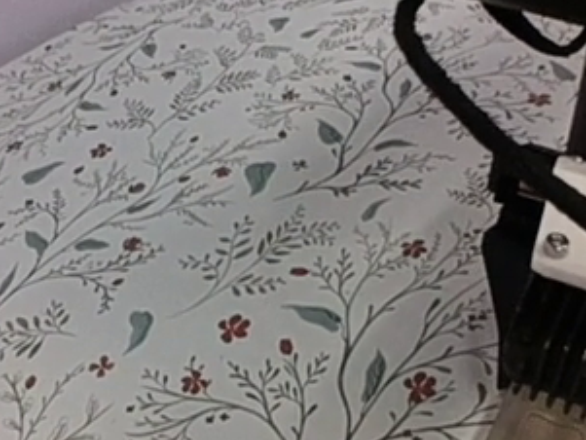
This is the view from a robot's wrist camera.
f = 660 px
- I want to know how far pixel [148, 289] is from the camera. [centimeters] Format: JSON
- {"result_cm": 34.9}
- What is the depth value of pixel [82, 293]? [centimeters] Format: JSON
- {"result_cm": 35.3}
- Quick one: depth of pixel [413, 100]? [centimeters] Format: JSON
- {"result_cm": 46.2}
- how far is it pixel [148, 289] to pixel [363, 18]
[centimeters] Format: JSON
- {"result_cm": 34.2}
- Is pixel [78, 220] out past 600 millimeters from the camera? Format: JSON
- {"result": false}
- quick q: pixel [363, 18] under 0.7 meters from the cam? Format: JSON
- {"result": true}
